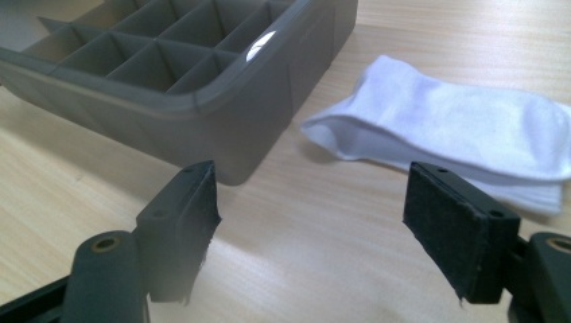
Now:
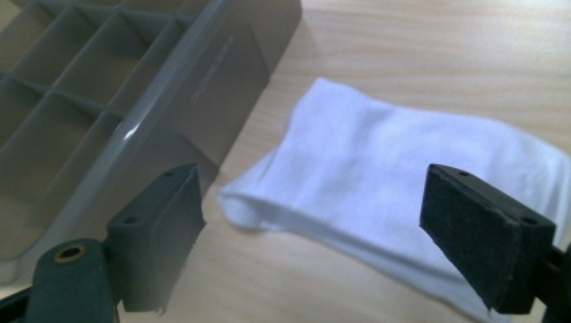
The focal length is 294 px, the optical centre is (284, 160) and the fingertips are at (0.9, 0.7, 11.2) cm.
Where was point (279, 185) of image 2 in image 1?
[365, 108]
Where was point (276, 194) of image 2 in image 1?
[365, 113]
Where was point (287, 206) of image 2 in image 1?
[374, 122]
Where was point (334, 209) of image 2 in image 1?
[408, 131]
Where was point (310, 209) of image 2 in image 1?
[391, 127]
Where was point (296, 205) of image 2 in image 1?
[381, 122]
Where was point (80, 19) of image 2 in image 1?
[168, 5]
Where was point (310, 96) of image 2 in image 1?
[378, 63]
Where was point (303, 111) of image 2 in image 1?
[374, 71]
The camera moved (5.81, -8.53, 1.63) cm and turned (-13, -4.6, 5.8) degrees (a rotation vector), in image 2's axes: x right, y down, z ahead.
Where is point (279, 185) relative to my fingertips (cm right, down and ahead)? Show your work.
In image 1: (365, 108)
Lens distortion: small
With the camera's turn undone = (365, 108) rotated by (13, 4.6, -5.8) degrees = (388, 22)
Disparity in y = 22 − 185 = -163 px
Pixels from centre = 22 − 160 = -138 px
Depth = (focal length × move down − pixels from centre × move ahead) ÷ disparity = (294 × (-8.53) − (-138) × 1.63) ÷ (-163) = (-2507.82 − (-224.94)) ÷ (-163) = -2282.88 ÷ (-163) = 14.0 cm
Right of the camera = (x − centre x) × depth ÷ focal length = (279 − 284) × 14.0 ÷ 294 = -0.2 cm
Down from the camera = (y − centre y) × depth ÷ focal length = (185 − 160) × 14.0 ÷ 294 = 1.2 cm
From the fingertips = (right, down, depth) − fingertips = (-0.2, 1.2, 14.0) − (0.9, 0.7, 11.2) = (-1.1, 0.5, 2.8) cm
Would the fingertips close on that exact spot? no
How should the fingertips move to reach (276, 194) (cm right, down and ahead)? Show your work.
In image 1: (365, 113)
Lens distortion: small
With the camera's turn undone = (365, 113) rotated by (13, 4.6, -5.8) degrees = (388, 28)
Disparity in y = 28 − 194 = -166 px
Pixels from centre = 28 − 160 = -132 px
Depth = (focal length × move down − pixels from centre × move ahead) ÷ disparity = (294 × (-8.53) − (-132) × 1.63) ÷ (-166) = (-2507.82 − (-215.16)) ÷ (-166) = -2292.66 ÷ (-166) = 13.8 cm
Right of the camera = (x − centre x) × depth ÷ focal length = (276 − 284) × 13.8 ÷ 294 = -0.4 cm
Down from the camera = (y − centre y) × depth ÷ focal length = (194 − 160) × 13.8 ÷ 294 = 1.6 cm
From the fingertips = (right, down, depth) − fingertips = (-0.4, 1.6, 13.8) − (0.9, 0.7, 11.2) = (-1.3, 0.9, 2.6) cm
Would the fingertips close on that exact spot? no
